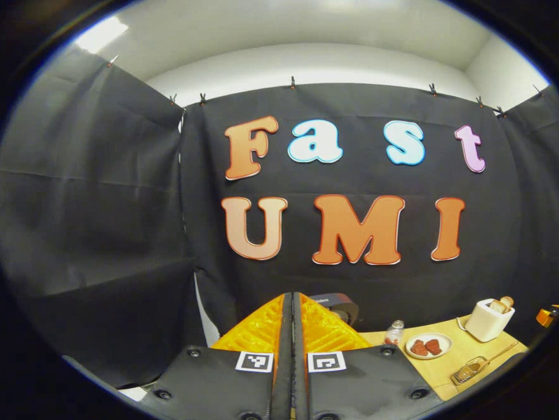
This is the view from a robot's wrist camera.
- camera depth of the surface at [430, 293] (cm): 60.8
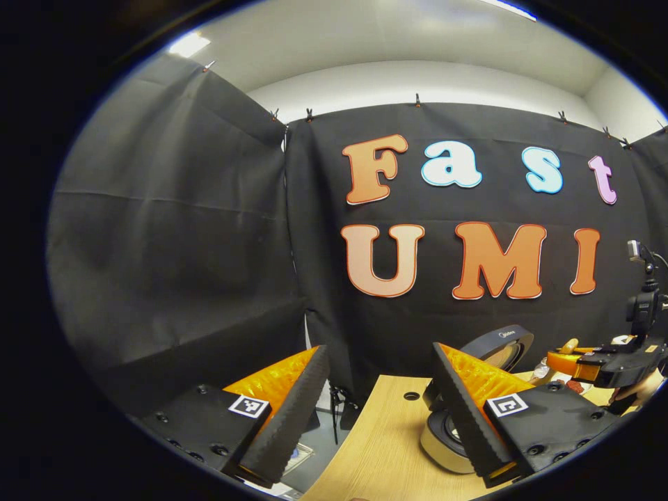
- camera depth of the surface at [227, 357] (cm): 54.8
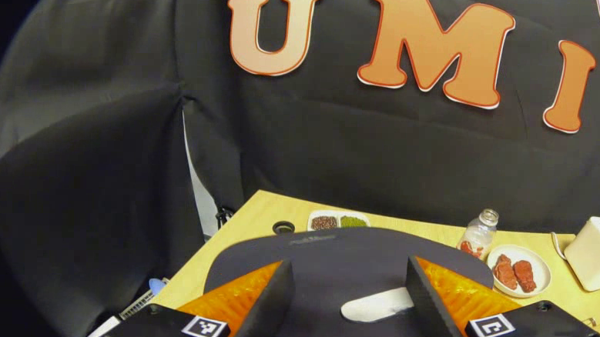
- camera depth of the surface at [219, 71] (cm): 72.5
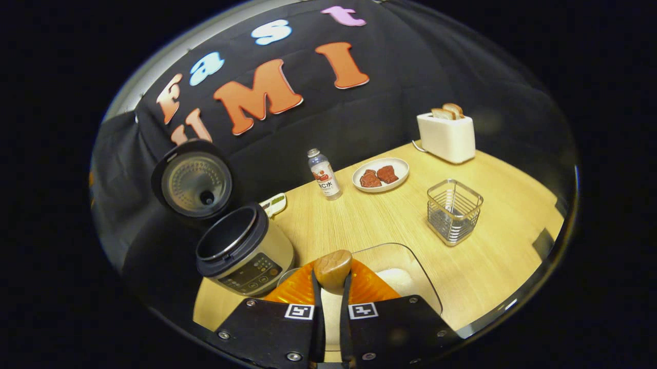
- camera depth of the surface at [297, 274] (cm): 10.3
